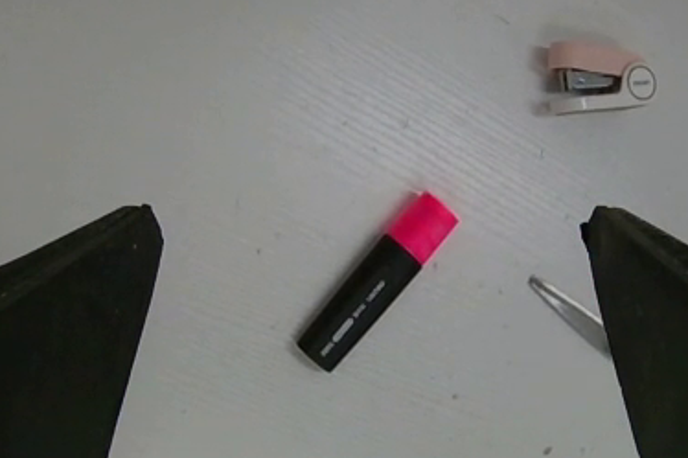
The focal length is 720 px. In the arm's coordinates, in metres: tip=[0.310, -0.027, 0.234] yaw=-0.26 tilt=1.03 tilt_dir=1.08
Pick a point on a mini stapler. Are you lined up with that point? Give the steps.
Mini stapler: pixel (600, 78)
Spot straight below the gripper: (225, 217)
Gap right in the picture ≈ 0.211 m
Gap up in the picture ≈ 0.080 m
Picture right, in the arm's axes = (cos(yaw), sin(yaw)) = (cos(-0.26), sin(-0.26)) = (0.966, -0.257)
Picture up, in the arm's axes = (-sin(yaw), cos(yaw)) = (0.257, 0.966)
Move = gap right × picture right + gap up × picture up = 0.211 × (0.966, -0.257) + 0.080 × (0.257, 0.966) = (0.224, 0.023) m
Goal = tip + move = (0.310, -0.027) + (0.224, 0.023) = (0.534, -0.004) m
Distance to move = √(0.224² + 0.023²) = 0.225 m
Lined up (within 0.02 m)? 0.225 ≥ 0.02, so no
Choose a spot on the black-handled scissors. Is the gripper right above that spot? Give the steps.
Black-handled scissors: pixel (565, 313)
Spot straight below the gripper: (225, 217)
Gap right in the picture ≈ 0.199 m
Gap up in the picture ≈ -0.058 m
Picture right, in the arm's axes = (cos(yaw), sin(yaw)) = (cos(-0.26), sin(-0.26)) = (0.966, -0.257)
Picture up, in the arm's axes = (-sin(yaw), cos(yaw)) = (0.257, 0.966)
Move = gap right × picture right + gap up × picture up = 0.199 × (0.966, -0.257) + (-0.058) × (0.257, 0.966) = (0.177, -0.107) m
Goal = tip + move = (0.310, -0.027) + (0.177, -0.107) = (0.487, -0.134) m
Distance to move = √(0.177² + (-0.107)²) = 0.207 m
Lined up (within 0.02 m)? 0.207 ≥ 0.02, so no
